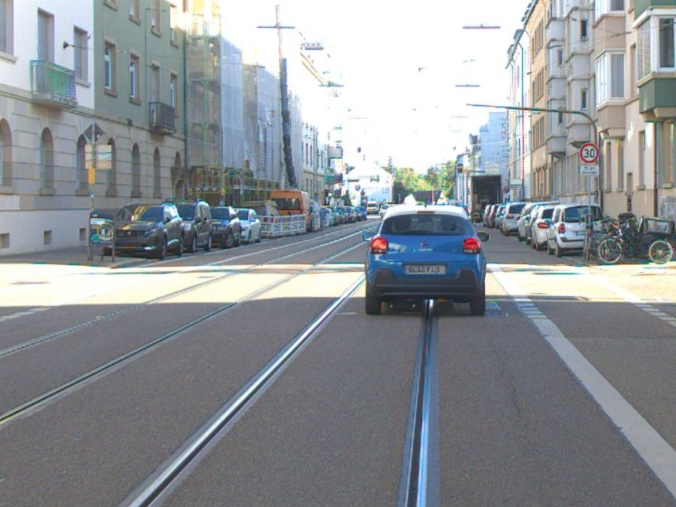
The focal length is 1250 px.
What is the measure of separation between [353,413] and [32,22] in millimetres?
32302

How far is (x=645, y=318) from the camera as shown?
16.8 metres

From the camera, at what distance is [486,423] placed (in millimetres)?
8858

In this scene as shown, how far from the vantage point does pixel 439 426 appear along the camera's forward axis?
28.6ft

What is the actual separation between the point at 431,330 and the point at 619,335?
2.39 metres

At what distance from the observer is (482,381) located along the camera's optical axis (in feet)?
35.8

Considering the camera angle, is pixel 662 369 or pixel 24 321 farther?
pixel 24 321

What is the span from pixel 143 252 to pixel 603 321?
24580mm

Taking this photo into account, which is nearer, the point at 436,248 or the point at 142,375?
the point at 142,375

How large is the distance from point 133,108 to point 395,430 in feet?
146

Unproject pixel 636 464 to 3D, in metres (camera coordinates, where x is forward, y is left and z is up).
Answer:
(7.40, -1.79, -1.20)

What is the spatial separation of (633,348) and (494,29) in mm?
40937

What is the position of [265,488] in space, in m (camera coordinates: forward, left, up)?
(6.98, 0.39, -1.22)

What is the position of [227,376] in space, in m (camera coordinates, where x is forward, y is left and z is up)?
(11.52, 0.99, -1.06)

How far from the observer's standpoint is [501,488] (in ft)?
22.6

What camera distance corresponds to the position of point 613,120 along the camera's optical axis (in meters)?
49.2

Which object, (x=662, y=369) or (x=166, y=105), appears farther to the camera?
(x=166, y=105)

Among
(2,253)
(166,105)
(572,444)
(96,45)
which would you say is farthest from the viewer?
(166,105)

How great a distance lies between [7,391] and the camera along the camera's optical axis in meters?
10.9

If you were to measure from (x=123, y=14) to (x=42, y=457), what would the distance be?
43.9 m

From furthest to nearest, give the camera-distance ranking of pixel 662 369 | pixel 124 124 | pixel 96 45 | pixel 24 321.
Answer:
pixel 124 124 > pixel 96 45 > pixel 24 321 > pixel 662 369

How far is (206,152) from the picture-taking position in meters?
61.9

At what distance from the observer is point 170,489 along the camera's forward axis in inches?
282
